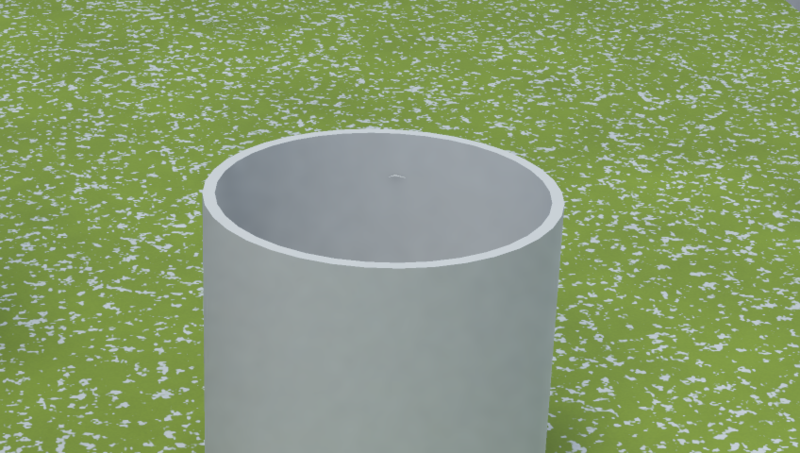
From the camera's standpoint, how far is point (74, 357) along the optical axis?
1.766ft

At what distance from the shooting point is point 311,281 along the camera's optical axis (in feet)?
1.342

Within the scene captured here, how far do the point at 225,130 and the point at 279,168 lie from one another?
0.245m

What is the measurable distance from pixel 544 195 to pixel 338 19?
1.379ft

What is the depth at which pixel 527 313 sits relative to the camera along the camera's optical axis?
42.8 cm

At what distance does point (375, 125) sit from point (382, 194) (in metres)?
0.240

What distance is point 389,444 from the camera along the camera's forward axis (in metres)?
0.423

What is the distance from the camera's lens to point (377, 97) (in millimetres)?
759

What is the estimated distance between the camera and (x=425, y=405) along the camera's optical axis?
42.0 centimetres

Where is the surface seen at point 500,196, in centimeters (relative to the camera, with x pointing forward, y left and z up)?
(47.5, -2.6, 0.8)

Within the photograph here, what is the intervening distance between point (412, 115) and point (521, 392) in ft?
1.041

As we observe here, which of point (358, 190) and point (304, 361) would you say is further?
point (358, 190)

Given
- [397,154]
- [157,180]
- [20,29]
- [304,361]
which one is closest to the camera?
[304,361]

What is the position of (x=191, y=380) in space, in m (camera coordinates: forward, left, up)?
(0.528, 0.061, -0.045)

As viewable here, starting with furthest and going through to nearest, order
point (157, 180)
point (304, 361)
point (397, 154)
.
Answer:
1. point (157, 180)
2. point (397, 154)
3. point (304, 361)

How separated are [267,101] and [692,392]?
0.279 m

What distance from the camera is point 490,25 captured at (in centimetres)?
85.8

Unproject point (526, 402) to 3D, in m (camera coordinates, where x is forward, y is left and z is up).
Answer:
(0.440, -0.031, -0.043)

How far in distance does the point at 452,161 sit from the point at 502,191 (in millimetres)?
17

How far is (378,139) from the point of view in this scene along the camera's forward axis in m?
0.484

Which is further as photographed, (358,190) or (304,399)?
(358,190)

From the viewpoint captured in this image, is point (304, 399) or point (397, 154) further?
point (397, 154)

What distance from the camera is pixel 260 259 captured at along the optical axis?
414 millimetres
